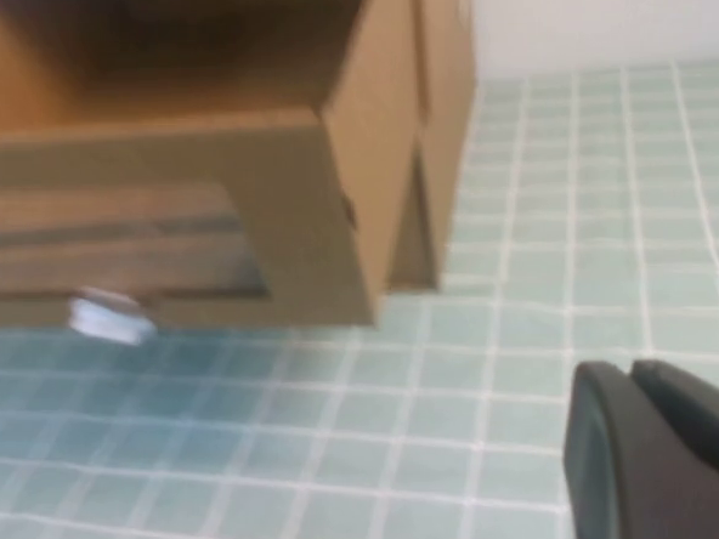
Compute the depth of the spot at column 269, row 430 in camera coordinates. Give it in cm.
46.7 cm.
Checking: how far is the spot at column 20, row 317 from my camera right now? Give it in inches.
14.6 in.
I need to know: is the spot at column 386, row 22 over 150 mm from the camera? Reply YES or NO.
YES.
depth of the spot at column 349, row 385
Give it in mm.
486 mm.
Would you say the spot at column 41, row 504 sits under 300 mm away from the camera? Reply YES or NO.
NO.
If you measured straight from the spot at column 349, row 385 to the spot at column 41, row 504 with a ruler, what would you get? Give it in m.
0.205 m.
